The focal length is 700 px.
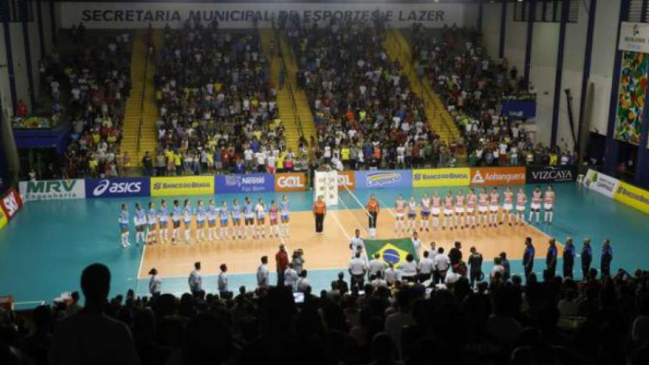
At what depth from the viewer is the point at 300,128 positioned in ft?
118

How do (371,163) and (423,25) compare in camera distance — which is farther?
(423,25)

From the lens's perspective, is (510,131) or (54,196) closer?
(54,196)

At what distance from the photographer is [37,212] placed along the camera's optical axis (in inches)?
1054

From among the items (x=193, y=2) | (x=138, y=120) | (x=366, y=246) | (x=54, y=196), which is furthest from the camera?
(x=193, y=2)

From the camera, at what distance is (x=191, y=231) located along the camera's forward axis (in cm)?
2423

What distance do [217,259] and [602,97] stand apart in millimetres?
21322

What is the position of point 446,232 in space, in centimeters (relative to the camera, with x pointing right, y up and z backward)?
(423, -175, -2445)

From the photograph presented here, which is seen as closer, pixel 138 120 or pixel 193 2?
pixel 138 120

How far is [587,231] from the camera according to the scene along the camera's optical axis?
2461 centimetres

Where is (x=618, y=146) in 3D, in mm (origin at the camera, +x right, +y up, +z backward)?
(13625, 1655, -32656)

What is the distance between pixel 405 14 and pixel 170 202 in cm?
2296

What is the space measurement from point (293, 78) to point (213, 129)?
24.0 feet

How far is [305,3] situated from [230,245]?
79.5 ft

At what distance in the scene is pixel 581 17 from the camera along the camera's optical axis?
34438 millimetres

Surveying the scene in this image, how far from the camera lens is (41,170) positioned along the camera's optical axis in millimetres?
31328

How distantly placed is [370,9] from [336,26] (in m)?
3.00

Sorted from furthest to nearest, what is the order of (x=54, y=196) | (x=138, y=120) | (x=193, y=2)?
(x=193, y=2) → (x=138, y=120) → (x=54, y=196)

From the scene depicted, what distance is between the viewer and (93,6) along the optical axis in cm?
4094

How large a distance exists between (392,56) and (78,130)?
61.7ft

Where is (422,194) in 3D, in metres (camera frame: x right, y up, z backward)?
(4.22, -0.51, -30.48)

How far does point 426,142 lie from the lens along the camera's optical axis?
112 feet

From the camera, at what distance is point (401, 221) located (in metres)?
25.0
